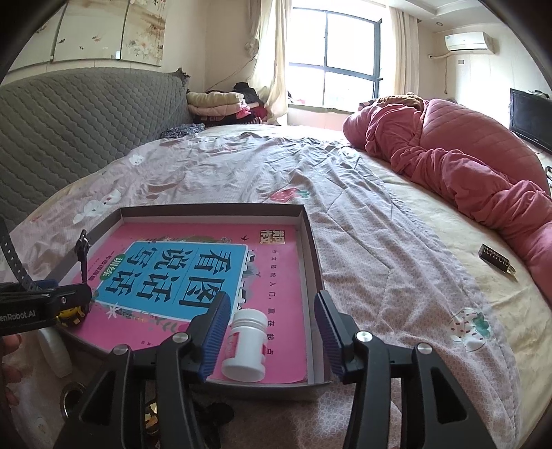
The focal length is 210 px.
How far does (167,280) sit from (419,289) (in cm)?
26.8

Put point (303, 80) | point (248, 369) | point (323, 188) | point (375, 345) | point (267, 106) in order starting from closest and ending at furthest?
point (375, 345)
point (248, 369)
point (323, 188)
point (267, 106)
point (303, 80)

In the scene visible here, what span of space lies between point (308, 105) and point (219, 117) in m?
1.453

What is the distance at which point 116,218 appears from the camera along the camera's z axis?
0.278 meters

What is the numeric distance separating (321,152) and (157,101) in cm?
121.5

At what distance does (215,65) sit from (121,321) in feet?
9.889

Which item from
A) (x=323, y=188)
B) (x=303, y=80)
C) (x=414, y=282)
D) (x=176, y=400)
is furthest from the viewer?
(x=303, y=80)

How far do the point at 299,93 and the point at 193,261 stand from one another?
3.510m

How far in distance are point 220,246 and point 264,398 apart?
18.0cm

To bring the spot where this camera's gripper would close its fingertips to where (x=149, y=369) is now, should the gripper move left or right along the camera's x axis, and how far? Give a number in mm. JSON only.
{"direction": "left", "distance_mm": 48}

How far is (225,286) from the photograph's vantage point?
19.5cm

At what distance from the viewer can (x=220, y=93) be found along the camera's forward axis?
1.505 m

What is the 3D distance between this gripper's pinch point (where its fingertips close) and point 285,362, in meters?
0.049

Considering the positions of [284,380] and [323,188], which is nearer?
[284,380]

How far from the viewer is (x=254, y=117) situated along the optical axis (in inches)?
67.27

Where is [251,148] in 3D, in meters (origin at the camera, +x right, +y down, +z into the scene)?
(-0.078, -0.321, 0.676)

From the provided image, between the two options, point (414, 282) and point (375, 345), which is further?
point (414, 282)

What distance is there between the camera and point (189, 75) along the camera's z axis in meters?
1.390

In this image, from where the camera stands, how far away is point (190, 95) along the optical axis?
144.8 cm

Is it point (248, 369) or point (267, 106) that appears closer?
point (248, 369)

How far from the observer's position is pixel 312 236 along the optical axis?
0.213 meters

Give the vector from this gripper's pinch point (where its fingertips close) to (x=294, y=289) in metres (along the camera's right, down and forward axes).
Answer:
(0.018, 0.008, 0.063)

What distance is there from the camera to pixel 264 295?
0.613 feet

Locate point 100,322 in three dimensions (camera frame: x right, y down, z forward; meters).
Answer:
(-0.167, 0.077, 0.142)

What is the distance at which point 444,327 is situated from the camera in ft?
0.479

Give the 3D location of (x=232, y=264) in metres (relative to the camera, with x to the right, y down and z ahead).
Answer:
(-0.044, 0.024, 0.223)

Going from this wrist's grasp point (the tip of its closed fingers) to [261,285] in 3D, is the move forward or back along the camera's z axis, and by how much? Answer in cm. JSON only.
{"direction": "forward", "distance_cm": 6.9}
